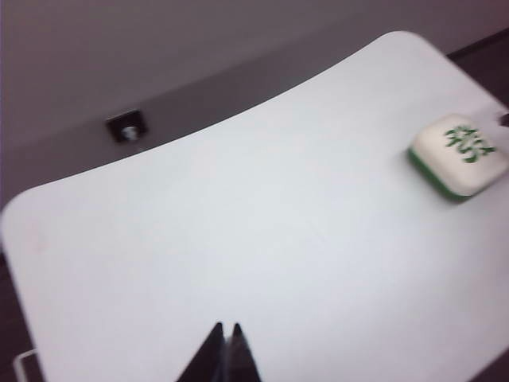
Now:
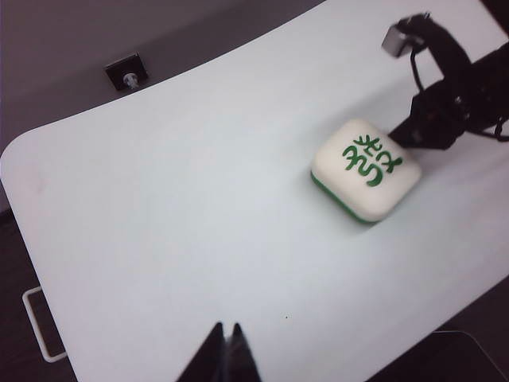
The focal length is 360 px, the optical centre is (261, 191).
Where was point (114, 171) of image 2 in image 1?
[114, 230]
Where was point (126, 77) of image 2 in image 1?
[125, 130]
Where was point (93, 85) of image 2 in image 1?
[93, 137]
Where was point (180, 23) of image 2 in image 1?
[181, 82]
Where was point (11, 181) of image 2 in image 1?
[10, 239]
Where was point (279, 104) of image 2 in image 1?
[278, 166]
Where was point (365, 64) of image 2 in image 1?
[358, 130]
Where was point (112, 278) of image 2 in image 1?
[108, 342]
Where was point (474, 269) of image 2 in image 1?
[472, 334]
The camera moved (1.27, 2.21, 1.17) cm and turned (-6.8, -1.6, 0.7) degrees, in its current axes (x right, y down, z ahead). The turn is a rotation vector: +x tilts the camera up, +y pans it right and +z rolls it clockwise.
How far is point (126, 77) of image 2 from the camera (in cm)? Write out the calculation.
In image 1: (125, 130)
Lens distortion: small
Without the rotation = (125, 130) rotated by (6.8, 1.6, -0.7) degrees = (132, 87)
Parallax in y = 87 − 77 = 10 px
Pixels from centre = 87 − 191 = -104 px
Depth = (focal length × move down − pixels from centre × move ahead) / parallax = (360 × 2.21 − (-104) × 1.17) / 10 = (795.6 − (-121.68)) / 10 = 917.28 / 10 = 91.7 cm
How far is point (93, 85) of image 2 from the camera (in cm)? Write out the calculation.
In image 1: (93, 137)
Lens distortion: small
Without the rotation = (93, 137) rotated by (6.8, 1.6, -0.7) degrees = (100, 95)
Parallax in y = 95 − 85 = 10 px
Pixels from centre = 95 − 191 = -96 px
Depth = (focal length × move down − pixels from centre × move ahead) / parallax = (360 × 2.21 − (-96) × 1.17) / 10 = (795.6 − (-112.32)) / 10 = 907.92 / 10 = 90.8 cm
